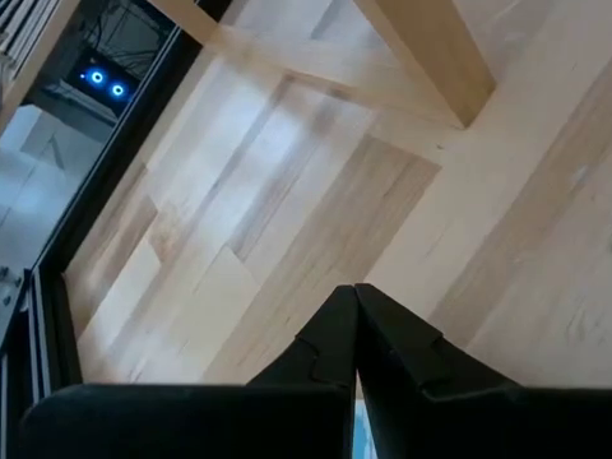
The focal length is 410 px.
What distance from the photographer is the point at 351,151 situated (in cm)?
18.5

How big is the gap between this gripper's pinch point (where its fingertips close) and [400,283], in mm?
41

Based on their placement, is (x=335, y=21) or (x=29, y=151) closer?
(x=335, y=21)

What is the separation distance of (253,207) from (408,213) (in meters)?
0.092

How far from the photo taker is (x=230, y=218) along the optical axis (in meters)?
0.226

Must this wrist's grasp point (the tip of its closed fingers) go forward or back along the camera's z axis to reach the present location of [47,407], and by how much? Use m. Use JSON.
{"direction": "back", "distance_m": 0.075}

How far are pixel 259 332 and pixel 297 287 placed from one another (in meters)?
0.027

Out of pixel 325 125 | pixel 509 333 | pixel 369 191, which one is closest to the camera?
pixel 509 333

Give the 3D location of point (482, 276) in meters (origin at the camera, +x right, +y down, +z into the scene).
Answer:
(0.054, 0.014, 0.127)

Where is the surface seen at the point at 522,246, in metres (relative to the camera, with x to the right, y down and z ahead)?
(0.064, 0.005, 0.122)

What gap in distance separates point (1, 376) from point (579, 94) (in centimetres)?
41.1

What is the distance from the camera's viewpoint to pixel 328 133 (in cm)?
19.9

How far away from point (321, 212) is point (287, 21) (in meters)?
0.156

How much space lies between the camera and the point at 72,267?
1.163 feet

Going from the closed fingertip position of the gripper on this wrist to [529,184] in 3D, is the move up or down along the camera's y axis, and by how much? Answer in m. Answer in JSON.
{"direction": "up", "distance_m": 0.034}

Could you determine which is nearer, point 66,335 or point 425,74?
point 425,74

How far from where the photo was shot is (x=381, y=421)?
0.075m

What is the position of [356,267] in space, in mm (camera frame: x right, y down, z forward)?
(19, 14, 159)

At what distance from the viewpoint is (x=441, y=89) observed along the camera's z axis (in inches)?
5.25

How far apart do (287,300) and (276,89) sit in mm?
132

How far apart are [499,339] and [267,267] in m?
0.106

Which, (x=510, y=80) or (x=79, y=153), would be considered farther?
(x=79, y=153)

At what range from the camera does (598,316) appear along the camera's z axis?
0.340ft

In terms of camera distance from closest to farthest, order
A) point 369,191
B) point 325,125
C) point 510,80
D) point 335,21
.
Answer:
point 510,80, point 369,191, point 325,125, point 335,21

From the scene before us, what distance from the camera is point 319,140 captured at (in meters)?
0.202

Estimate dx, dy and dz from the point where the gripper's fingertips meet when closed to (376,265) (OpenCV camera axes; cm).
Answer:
(1.6, -0.7, 4.4)

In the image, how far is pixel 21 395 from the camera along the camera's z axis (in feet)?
0.976
